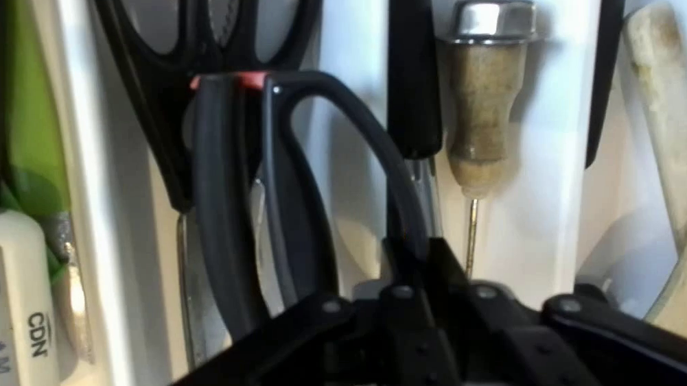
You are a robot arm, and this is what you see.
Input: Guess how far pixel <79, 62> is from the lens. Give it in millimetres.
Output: Roughly 136 mm.
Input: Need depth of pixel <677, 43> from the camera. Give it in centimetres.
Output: Roughly 24.7 cm.
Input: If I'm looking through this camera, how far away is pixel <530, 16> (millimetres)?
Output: Roughly 202 mm.
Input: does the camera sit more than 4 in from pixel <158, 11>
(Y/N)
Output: Y.
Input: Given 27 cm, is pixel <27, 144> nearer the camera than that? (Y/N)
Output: Y.
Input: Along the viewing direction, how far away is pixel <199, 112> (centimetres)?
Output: Roughly 15.5 cm.
